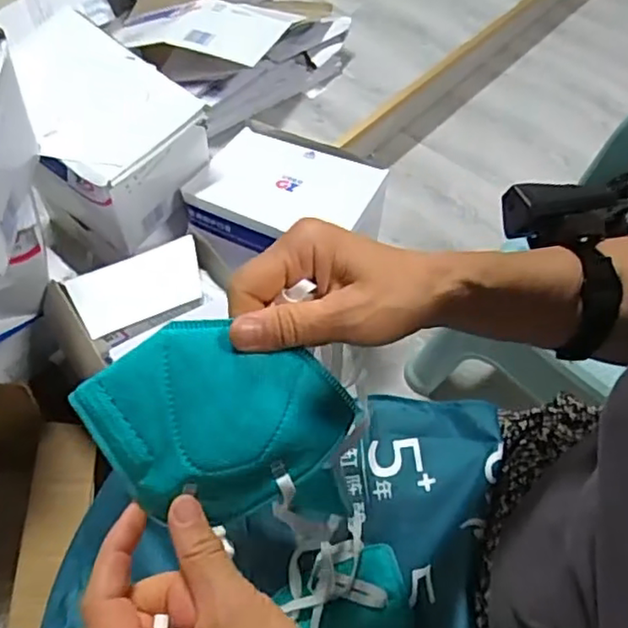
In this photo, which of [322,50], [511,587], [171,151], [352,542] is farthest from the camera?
[322,50]

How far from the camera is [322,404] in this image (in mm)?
338

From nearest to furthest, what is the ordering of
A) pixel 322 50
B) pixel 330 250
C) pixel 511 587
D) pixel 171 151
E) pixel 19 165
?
pixel 330 250, pixel 511 587, pixel 19 165, pixel 171 151, pixel 322 50

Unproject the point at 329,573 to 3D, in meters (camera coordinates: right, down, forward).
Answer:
(0.012, 0.202, 0.490)

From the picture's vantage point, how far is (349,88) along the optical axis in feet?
4.43

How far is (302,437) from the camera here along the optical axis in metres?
0.33

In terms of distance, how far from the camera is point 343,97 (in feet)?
4.39

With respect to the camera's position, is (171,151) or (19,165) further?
(171,151)

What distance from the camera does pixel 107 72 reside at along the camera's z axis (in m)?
0.85

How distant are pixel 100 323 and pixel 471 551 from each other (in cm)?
52.0

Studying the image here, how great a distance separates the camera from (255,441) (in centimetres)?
31.8

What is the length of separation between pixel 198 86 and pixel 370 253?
0.98m

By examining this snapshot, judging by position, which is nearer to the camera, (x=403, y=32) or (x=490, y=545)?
(x=490, y=545)

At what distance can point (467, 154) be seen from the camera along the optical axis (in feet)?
4.97

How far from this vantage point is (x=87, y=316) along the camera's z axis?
2.516 feet

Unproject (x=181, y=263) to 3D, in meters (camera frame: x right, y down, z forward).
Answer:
(-0.178, -0.068, 0.848)

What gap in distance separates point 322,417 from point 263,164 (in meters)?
0.68

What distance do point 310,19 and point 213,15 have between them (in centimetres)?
22.8

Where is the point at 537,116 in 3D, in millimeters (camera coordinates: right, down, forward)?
(572, -505, 1612)

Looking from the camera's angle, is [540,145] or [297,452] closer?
[297,452]

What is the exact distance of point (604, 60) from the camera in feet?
5.83

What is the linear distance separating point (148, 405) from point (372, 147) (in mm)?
1193

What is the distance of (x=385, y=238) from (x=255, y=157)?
16.36 inches
